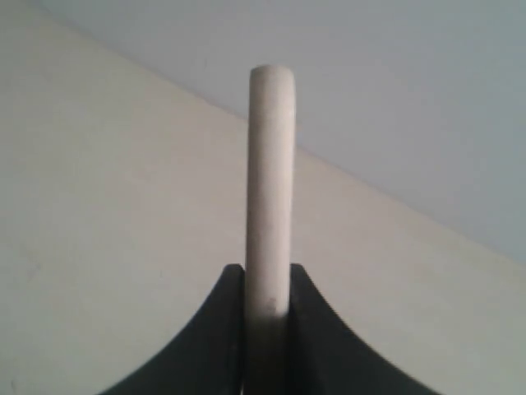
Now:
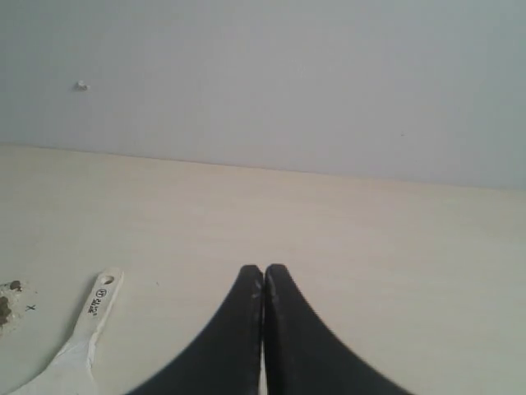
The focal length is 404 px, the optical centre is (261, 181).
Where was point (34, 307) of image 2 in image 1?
out of view
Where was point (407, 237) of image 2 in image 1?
out of view
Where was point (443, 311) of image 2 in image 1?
out of view
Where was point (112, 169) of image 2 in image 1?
[162, 122]
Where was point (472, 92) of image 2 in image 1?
out of view
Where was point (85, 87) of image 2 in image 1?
out of view
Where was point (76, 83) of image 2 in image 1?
out of view
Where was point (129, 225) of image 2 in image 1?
[184, 265]
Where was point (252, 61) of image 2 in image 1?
[441, 48]
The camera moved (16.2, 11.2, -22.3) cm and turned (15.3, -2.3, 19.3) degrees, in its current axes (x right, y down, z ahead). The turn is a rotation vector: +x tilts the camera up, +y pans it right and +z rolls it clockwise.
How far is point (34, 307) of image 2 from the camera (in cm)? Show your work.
In image 1: out of view, so can't triangulate
Estimated depth ≈ 39.7 cm
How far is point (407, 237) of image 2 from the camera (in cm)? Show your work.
In image 1: out of view, so can't triangulate
Estimated depth ≈ 52.5 cm
